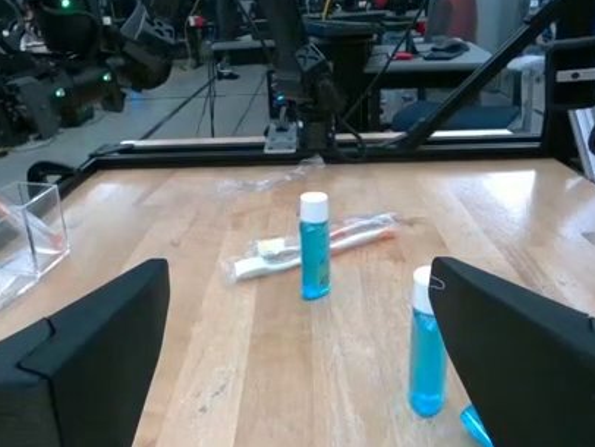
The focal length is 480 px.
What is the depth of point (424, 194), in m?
0.609
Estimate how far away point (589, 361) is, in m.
0.061
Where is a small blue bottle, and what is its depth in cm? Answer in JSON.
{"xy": [315, 232], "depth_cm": 38.5}
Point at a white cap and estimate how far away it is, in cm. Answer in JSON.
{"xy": [315, 198], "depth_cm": 38.4}
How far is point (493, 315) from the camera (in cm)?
8.2
